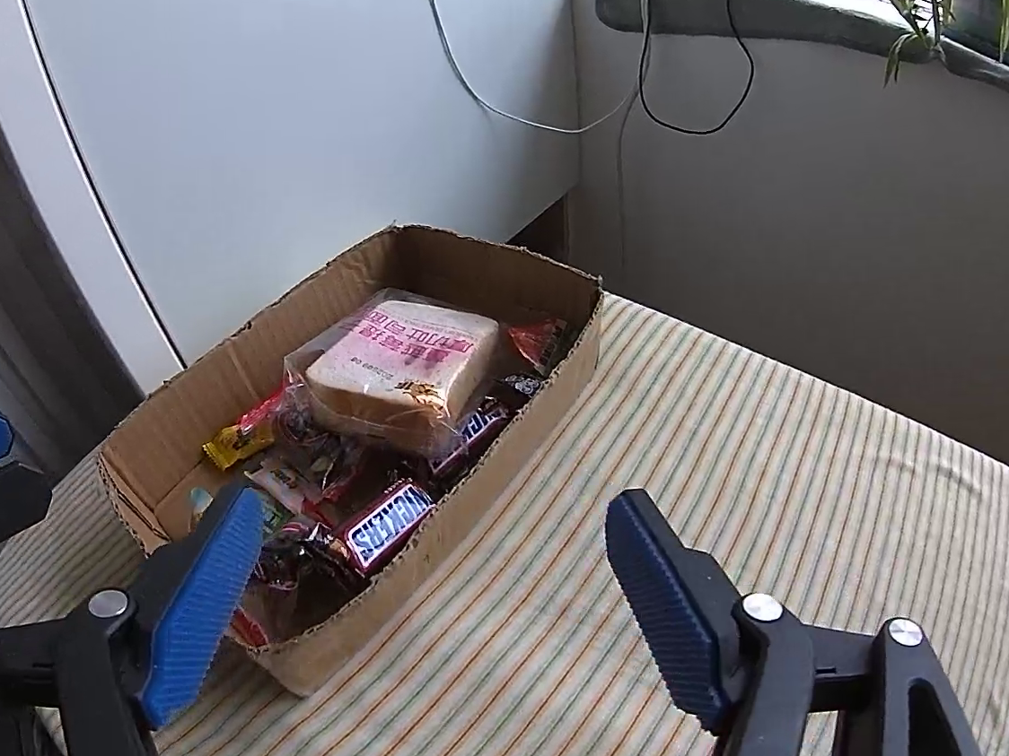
If each half of the frame held a separate inventory, which half's inventory, right or left, would be missing the box seen at column 149, row 464? Right.
In a left-to-right mirrored copy of this picture, which half holds the part of the box seen at column 149, row 464: left or right? Right.
